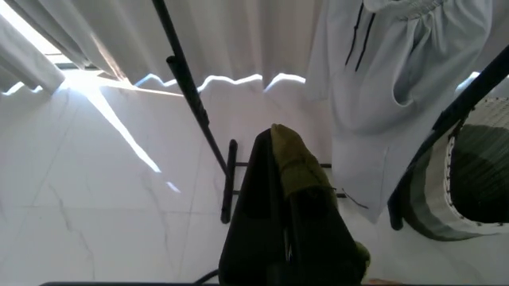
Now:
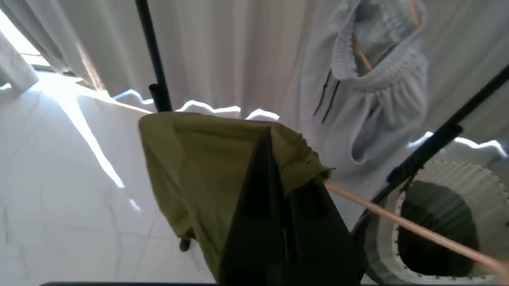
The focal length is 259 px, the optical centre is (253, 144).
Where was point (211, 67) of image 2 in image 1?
[226, 36]
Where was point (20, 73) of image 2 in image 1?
[46, 73]
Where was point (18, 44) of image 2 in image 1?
[39, 45]
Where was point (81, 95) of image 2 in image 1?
[105, 86]
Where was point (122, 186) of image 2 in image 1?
[158, 170]
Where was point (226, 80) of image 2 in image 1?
[243, 48]
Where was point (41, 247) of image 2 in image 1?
[97, 231]
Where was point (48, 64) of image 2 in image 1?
[70, 61]
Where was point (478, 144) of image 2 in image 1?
out of view
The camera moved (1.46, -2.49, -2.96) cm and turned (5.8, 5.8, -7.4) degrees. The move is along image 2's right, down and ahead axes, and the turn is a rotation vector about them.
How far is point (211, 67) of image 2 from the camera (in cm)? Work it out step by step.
Match in image 1: (226, 36)
Lens distortion: small
Corrected for the turn = (226, 36) rotated by (-5.8, -5.8, 7.4) degrees = (213, 60)
Shift in y = 60 - 67 = -7 px, too small to triangulate
Depth ≈ 132.3 cm
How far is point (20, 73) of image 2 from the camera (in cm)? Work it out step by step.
Match in image 1: (46, 73)
Lens distortion: small
Corrected for the turn = (46, 73) rotated by (-5.8, -5.8, 7.4) degrees = (17, 66)
Shift in y = 66 - 73 = -7 px, too small to triangulate
Depth ≈ 145.5 cm
